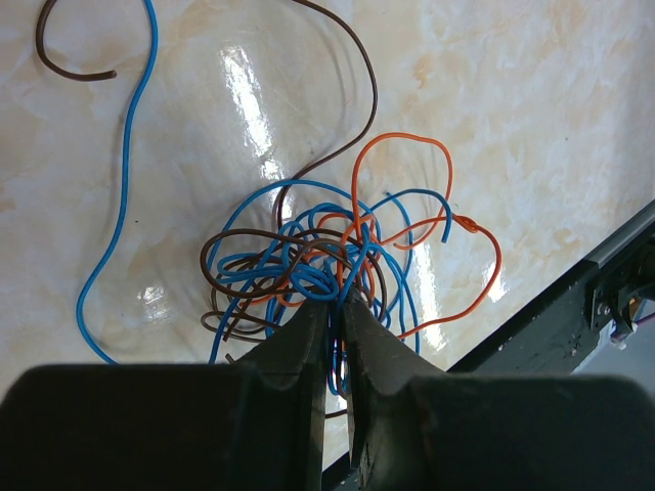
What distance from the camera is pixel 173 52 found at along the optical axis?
0.138m

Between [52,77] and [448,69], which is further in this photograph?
[448,69]

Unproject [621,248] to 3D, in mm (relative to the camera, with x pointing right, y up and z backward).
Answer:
(298, -2, -407)

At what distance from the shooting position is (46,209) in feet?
0.430

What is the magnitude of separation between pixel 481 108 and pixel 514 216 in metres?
0.090

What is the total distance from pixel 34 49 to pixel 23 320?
0.088 meters

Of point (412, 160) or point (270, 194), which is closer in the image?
point (270, 194)

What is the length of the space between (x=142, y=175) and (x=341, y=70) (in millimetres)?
95

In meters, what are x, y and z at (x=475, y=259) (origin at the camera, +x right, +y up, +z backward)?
(0.098, -0.009, -0.274)

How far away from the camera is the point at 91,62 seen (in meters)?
0.126

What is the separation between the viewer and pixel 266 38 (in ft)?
0.506

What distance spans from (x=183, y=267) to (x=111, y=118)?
61 millimetres

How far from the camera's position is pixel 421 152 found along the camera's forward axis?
0.712 feet

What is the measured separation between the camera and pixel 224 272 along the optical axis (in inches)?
6.39

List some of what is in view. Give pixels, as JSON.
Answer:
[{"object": "loose blue strand", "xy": [122, 206]}]

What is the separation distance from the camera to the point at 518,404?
0.032 metres

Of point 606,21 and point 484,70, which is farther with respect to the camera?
point 606,21

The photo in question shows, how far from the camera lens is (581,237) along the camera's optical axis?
356mm
